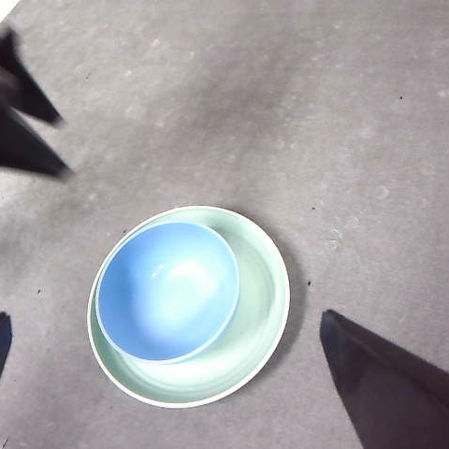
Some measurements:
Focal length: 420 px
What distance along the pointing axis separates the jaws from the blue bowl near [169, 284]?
Approximately 28.3 centimeters.
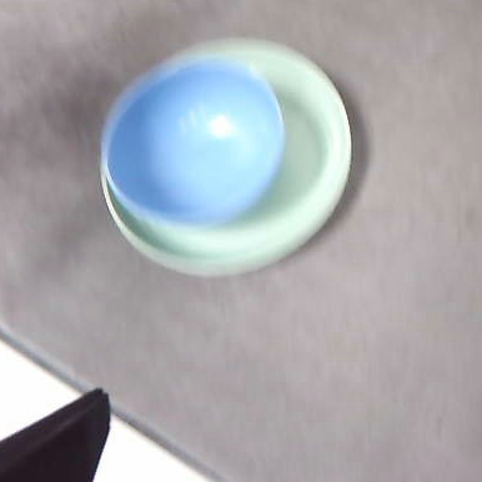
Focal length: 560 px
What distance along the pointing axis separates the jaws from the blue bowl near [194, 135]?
Approximately 36.4 centimeters.
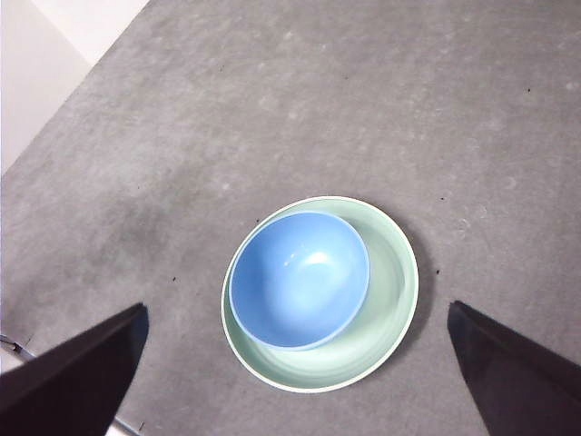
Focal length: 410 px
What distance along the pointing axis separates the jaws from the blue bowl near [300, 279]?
Approximately 27.7 centimeters.
